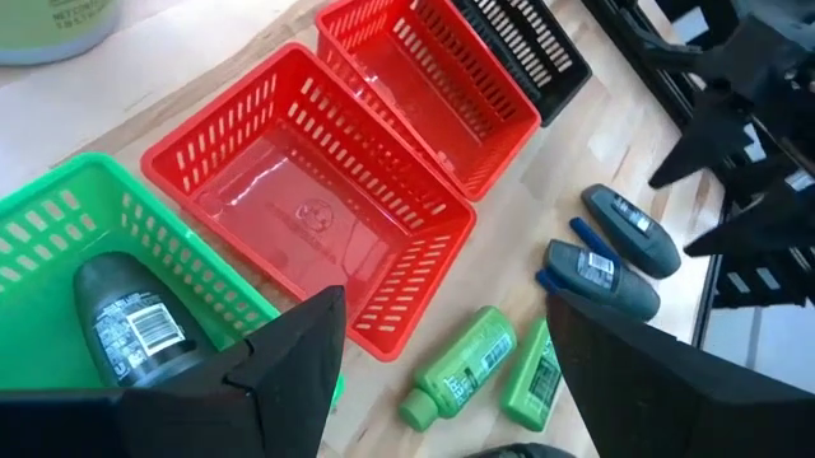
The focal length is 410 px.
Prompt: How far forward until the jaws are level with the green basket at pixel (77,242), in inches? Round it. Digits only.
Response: 3

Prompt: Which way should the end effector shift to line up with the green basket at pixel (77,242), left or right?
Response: left

